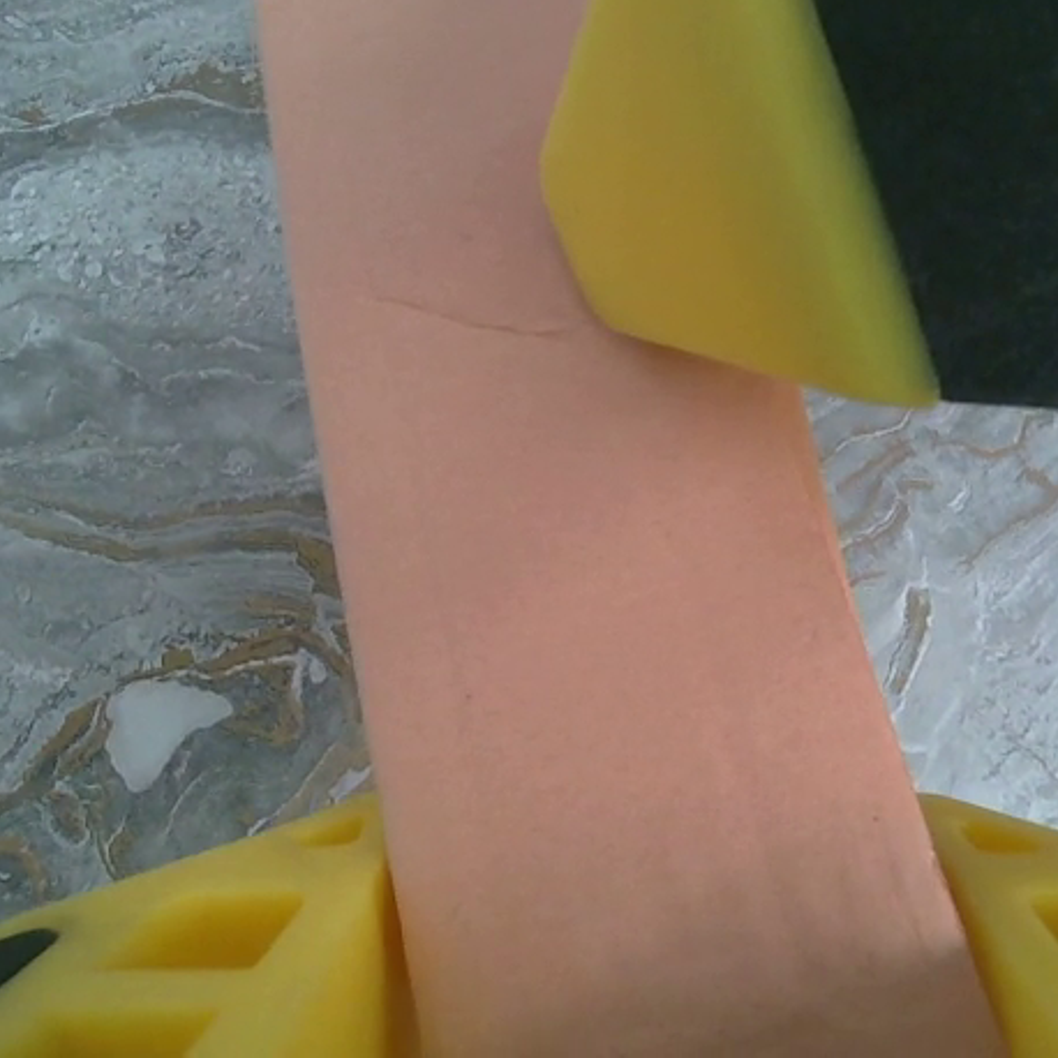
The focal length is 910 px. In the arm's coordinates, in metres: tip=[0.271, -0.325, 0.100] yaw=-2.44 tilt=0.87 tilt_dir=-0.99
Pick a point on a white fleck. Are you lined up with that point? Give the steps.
White fleck: pixel (158, 712)
Where the gripper would land if lowered straight down: (666, 846)
Offset right in the picture ≈ -0.085 m
Offset up in the picture ≈ 0.027 m
Picture right, in the arm's axes = (cos(yaw), sin(yaw)) = (cos(-2.44), sin(-2.44)) = (-0.764, -0.645)
Picture up, in the arm's axes = (-sin(yaw), cos(yaw)) = (0.645, -0.764)
Move = offset right * picture right + offset up * picture up = -0.085 * (-0.764, -0.645) + 0.027 * (0.645, -0.764) = (0.082, 0.034) m
Goal = tip + move = (0.271, -0.325) + (0.082, 0.034) = (0.353, -0.291) m
Distance to move = sqrt(0.082^2 + 0.034^2) = 0.089 m
Lined up (within 0.02 m)? 0.089 >= 0.02, so no
